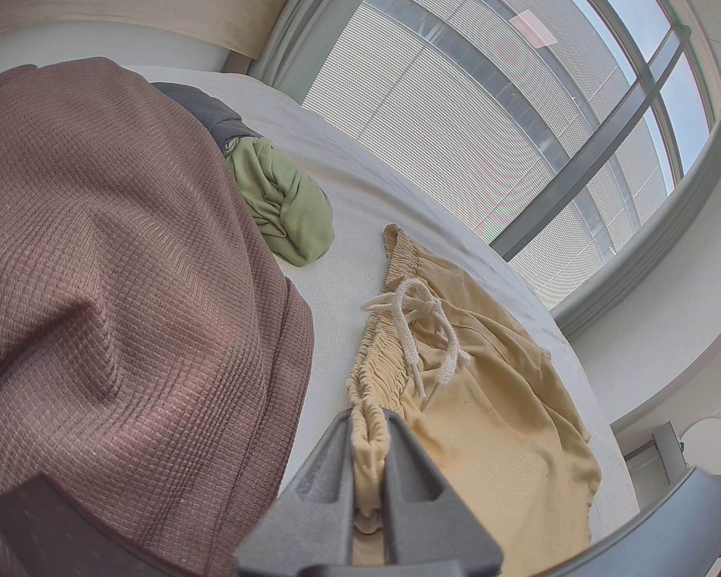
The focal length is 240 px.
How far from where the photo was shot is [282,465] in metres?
0.08

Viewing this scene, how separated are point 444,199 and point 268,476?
135.4 cm

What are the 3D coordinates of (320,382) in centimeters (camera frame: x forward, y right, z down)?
(12.7, -2.2, 5.3)

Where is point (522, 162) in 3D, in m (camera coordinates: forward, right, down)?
(1.036, 0.884, -0.691)

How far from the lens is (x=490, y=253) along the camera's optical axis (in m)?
0.95

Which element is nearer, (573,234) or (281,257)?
(281,257)

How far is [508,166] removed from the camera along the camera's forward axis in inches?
41.73

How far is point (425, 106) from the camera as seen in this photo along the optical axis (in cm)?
91.2

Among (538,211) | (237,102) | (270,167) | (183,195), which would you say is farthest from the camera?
(538,211)

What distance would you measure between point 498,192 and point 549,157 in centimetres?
37.2

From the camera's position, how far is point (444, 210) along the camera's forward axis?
1.03 metres

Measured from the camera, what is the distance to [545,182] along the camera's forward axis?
108.9 centimetres

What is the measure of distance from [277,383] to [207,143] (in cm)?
16.0

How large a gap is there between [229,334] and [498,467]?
0.677ft

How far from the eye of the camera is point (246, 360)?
88mm

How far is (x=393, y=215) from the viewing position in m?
0.39

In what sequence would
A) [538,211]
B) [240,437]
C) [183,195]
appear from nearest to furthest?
1. [240,437]
2. [183,195]
3. [538,211]

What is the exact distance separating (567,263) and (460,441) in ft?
5.87

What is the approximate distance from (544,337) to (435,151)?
3.166 ft

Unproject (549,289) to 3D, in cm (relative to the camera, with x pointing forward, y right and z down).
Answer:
(141.0, 135.4, 0.5)

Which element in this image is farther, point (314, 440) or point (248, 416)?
point (314, 440)

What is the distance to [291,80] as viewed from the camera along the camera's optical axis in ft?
2.50

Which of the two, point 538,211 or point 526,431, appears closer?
point 526,431
